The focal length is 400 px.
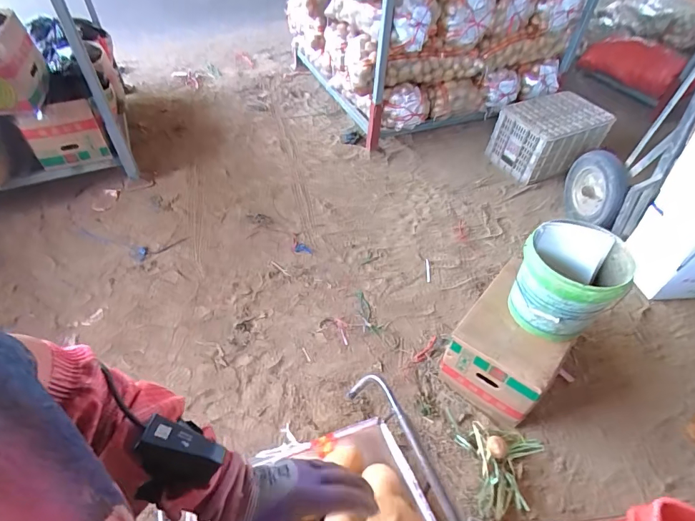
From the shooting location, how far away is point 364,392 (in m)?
1.213

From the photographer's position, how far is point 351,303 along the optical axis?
145.7cm

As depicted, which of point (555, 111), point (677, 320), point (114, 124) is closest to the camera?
point (677, 320)

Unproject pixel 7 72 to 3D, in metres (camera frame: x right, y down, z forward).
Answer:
(-1.091, -0.602, 1.287)

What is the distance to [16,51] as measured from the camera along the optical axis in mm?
1284

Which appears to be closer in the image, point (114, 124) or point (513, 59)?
point (114, 124)

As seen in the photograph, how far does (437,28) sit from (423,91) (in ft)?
1.156

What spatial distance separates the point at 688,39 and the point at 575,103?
97.2cm

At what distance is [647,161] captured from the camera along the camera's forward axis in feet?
4.419

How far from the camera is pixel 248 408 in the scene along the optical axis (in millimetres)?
1202

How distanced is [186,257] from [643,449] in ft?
5.168

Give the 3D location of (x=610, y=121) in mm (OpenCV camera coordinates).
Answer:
(1110, -586, 1689)

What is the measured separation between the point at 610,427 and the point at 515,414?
307 millimetres

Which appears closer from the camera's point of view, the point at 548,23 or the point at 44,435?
the point at 44,435

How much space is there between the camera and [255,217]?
1668 mm

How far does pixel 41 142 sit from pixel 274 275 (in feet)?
3.084

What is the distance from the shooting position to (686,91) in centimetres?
116.1

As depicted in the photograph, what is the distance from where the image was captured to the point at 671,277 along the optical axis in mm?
1299

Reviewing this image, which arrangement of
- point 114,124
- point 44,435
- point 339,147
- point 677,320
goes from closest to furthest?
point 44,435
point 677,320
point 114,124
point 339,147

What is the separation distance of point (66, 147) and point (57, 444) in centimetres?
161.0

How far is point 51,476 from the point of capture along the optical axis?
8.06 inches

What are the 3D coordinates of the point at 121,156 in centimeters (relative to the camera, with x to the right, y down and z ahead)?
(-90.8, -41.7, 160.9)

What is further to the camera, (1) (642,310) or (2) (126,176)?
(2) (126,176)
